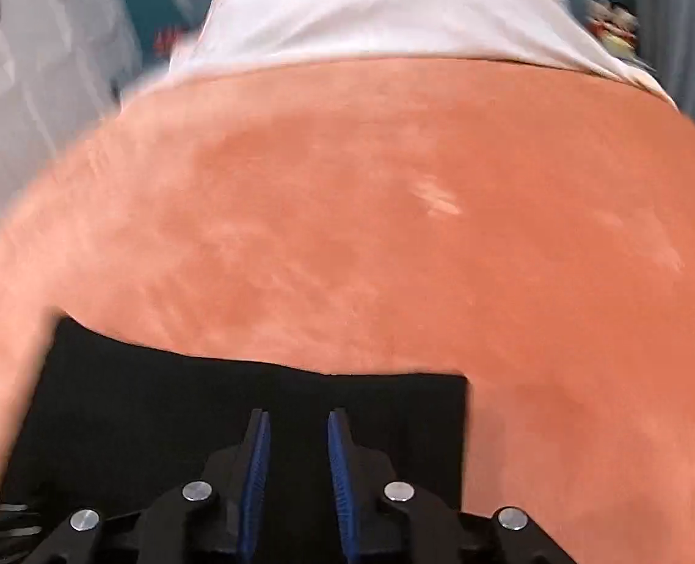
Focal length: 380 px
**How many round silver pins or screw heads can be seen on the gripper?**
There are four round silver pins or screw heads on the gripper.

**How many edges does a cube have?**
A cube has twelve edges.

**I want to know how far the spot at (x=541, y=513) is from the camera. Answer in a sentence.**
Its depth is about 16.6 cm.

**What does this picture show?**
A gripper with blue-lined jaws is over a black piece of material lying on a soft-looking orange surface, with white cloth at the far edge.

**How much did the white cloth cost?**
The photo doesn't show what the white cloth cost, so I can't tell.

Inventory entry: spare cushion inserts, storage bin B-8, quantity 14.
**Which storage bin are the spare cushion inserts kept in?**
The spare cushion inserts are kept in bin B-8.

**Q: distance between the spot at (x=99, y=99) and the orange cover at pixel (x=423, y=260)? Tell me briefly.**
approx 186.6 cm

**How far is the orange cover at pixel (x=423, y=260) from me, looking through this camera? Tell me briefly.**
Maybe 31.9 cm.

